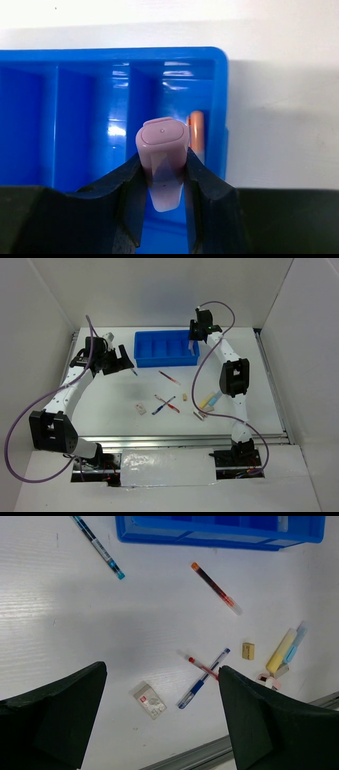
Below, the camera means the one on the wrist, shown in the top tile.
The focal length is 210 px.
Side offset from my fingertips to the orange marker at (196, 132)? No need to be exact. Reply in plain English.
The sideways correction needed to align the end effector with the orange marker at (196, 132) is 3 centimetres right.
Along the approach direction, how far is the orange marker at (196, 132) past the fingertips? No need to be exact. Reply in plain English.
In the gripper's forward direction, the gap from the tips to the orange marker at (196, 132) measures 5 centimetres.
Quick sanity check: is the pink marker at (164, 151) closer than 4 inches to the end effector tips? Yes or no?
Yes.
